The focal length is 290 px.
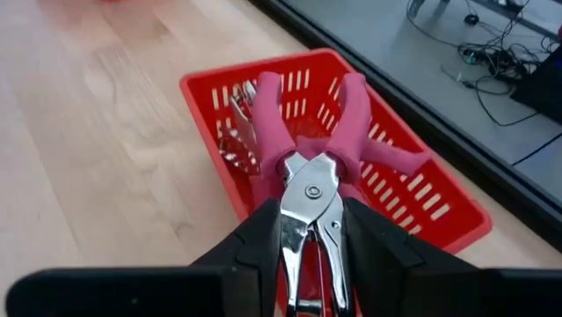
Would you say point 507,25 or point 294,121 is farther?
point 507,25

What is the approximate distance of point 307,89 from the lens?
209 millimetres

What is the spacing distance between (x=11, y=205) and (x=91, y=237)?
5.3 cm

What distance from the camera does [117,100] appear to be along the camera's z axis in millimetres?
228

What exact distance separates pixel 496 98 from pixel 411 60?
1.827 ft

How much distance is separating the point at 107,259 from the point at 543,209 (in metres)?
0.289

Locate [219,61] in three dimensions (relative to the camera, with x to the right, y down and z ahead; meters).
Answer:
(-0.059, -0.094, 0.276)

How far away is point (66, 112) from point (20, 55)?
88mm

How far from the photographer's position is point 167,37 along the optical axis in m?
0.289

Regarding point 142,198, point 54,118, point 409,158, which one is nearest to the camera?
point 409,158

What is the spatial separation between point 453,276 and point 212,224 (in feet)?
0.495

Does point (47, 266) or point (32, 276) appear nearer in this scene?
point (32, 276)

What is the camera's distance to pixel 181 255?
16.3 centimetres

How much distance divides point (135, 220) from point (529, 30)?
2.701 m

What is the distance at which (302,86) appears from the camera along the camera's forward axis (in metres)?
0.207

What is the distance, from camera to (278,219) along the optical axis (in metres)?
0.087

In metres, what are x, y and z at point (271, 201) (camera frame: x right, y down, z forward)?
(-0.003, 0.015, 0.101)

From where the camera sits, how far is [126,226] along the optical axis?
169 mm

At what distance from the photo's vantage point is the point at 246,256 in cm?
6.3

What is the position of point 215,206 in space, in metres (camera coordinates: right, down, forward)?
(-0.042, 0.031, 0.184)

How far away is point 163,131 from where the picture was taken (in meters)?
0.215

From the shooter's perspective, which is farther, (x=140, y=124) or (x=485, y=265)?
(x=140, y=124)

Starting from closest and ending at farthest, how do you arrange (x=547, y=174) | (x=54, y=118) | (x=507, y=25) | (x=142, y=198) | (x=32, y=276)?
(x=32, y=276), (x=142, y=198), (x=54, y=118), (x=547, y=174), (x=507, y=25)
